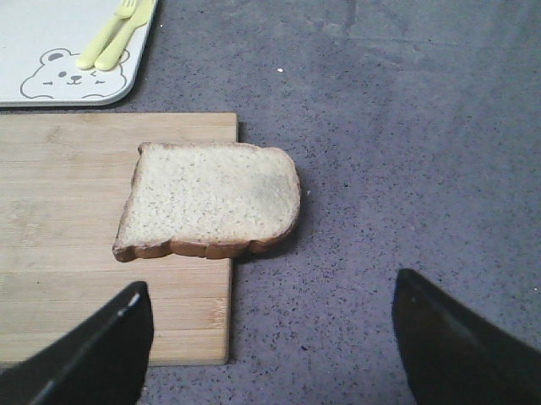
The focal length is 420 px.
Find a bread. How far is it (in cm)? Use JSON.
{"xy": [205, 200], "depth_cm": 32.9}
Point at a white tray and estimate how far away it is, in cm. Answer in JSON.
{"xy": [46, 33], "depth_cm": 52.9}
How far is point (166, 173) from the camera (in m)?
0.35
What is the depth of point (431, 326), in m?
0.09
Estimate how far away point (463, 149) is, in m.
0.41
